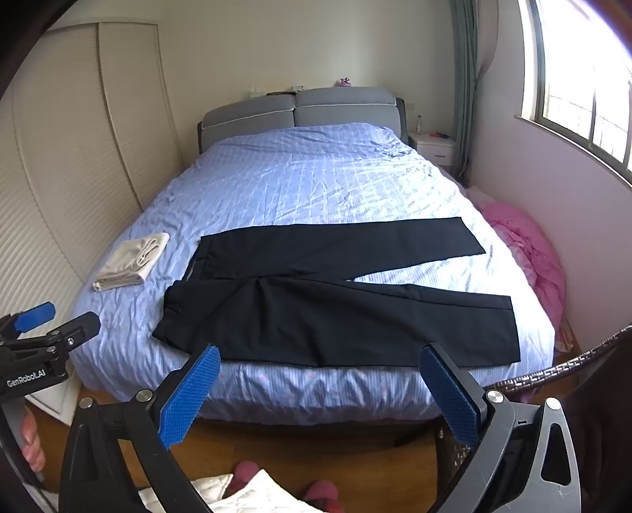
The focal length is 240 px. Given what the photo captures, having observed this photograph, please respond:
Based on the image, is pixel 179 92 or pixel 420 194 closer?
pixel 420 194

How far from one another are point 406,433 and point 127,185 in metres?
2.437

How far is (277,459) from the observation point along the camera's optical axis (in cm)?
67.8

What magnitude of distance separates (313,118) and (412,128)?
1031 millimetres

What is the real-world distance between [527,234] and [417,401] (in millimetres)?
1328

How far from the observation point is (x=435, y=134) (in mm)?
1975

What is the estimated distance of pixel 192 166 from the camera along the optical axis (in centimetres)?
156.6

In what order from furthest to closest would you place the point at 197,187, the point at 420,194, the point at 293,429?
the point at 197,187, the point at 420,194, the point at 293,429

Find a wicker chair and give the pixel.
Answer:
(553, 375)

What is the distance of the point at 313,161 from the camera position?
48.84 inches

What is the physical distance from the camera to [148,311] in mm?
579

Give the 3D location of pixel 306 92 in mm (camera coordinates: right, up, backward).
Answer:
(-122, 1528, -1694)

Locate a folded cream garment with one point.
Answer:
(132, 261)

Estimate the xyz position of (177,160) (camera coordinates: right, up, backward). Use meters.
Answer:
(-1.596, 1.221, -2.162)

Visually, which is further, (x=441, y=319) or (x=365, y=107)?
(x=365, y=107)

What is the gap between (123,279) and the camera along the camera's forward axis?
64.1cm

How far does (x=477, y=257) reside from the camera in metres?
0.633

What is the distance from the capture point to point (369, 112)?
1.680m

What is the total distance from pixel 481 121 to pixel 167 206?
2401 millimetres
